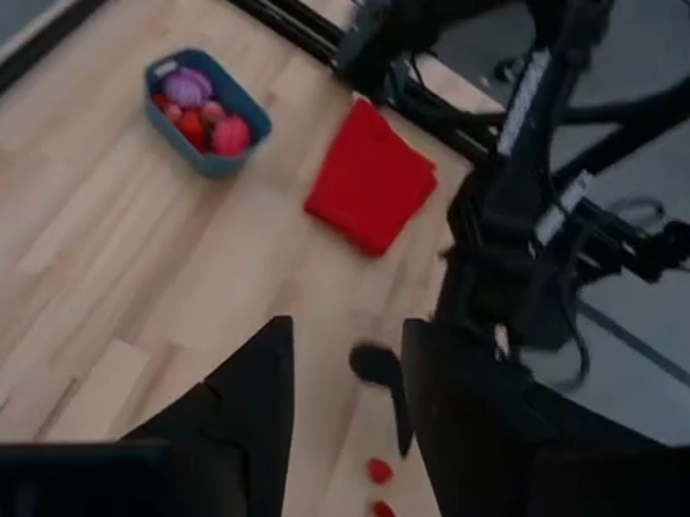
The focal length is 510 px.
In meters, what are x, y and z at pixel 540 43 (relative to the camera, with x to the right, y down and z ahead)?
(0.172, -0.191, 0.469)

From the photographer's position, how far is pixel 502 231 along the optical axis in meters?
0.491

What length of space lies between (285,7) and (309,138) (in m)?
0.248

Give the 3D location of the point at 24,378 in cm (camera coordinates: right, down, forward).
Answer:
(-29.5, 11.1, 44.6)

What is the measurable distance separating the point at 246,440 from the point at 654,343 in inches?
107.93

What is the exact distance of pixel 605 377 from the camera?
2.125 meters

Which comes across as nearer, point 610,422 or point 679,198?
point 610,422

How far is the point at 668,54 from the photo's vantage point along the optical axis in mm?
3789

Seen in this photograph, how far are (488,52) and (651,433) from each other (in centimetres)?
194.7

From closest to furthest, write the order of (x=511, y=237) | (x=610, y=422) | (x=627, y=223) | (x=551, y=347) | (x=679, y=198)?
(x=610, y=422) → (x=551, y=347) → (x=511, y=237) → (x=627, y=223) → (x=679, y=198)

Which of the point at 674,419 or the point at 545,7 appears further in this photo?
the point at 674,419

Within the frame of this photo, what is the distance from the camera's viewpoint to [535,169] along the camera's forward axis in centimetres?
49.3

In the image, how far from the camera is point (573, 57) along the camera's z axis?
0.467 metres

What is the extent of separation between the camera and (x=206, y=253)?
23.08 inches

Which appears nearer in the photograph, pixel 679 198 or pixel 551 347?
pixel 551 347

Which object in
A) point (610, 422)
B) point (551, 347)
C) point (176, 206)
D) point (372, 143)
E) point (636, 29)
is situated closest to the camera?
point (610, 422)

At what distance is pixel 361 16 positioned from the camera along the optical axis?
78.5 centimetres

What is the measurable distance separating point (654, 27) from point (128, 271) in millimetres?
4496

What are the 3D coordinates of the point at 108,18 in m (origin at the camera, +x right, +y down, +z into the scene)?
(-0.318, -0.323, 0.658)

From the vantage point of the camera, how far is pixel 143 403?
0.488 metres

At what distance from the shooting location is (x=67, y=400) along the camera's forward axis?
45.6cm

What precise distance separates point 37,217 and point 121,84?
0.215m

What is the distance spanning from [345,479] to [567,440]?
542 mm
